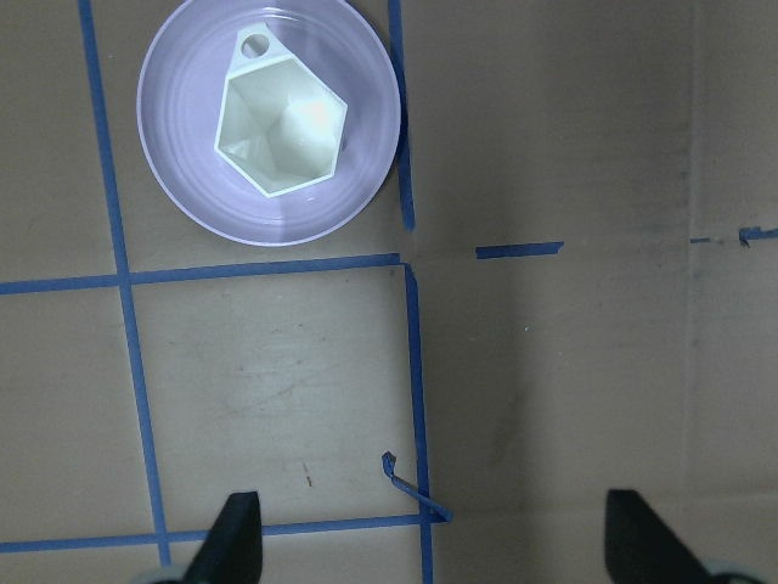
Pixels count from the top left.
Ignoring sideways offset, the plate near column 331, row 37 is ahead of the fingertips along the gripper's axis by 0.300 meters.
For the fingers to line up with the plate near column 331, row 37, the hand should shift 0.060 meters left.
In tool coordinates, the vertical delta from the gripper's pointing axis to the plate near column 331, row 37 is 0.226 meters up.
